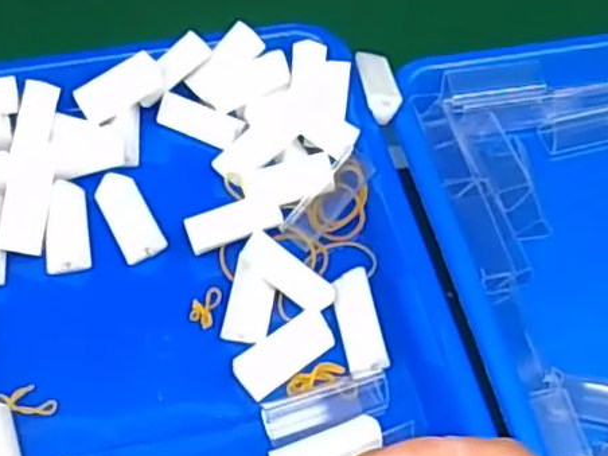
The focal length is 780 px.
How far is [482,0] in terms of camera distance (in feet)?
2.204

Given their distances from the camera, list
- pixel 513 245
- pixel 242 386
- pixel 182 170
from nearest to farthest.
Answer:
pixel 242 386, pixel 513 245, pixel 182 170

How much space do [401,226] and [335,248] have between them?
0.118 feet

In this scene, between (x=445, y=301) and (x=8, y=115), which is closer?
(x=445, y=301)

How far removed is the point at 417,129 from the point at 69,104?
18.2cm

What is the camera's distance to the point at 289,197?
1.255ft

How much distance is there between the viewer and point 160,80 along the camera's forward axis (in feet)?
1.337

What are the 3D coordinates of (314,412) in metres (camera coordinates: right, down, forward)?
(0.004, 0.081, 0.342)

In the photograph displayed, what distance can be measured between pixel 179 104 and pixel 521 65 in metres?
0.188

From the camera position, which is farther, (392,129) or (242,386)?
(392,129)

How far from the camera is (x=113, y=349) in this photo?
1.161 feet

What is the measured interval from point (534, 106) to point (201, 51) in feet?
0.604

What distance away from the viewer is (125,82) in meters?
0.402

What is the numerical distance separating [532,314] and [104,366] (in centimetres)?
20.2

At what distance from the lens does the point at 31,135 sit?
395mm

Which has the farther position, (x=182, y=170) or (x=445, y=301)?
(x=182, y=170)

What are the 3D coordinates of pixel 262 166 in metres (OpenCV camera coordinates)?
(-0.021, -0.032, 0.394)

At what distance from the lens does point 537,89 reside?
16.99 inches

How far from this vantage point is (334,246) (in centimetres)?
38.6

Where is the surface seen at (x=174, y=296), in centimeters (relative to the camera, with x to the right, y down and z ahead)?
(-6.2, 3.3, 36.8)

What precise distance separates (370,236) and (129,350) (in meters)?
0.128

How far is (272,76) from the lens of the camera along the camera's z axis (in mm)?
419

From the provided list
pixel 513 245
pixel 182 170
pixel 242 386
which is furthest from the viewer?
pixel 182 170
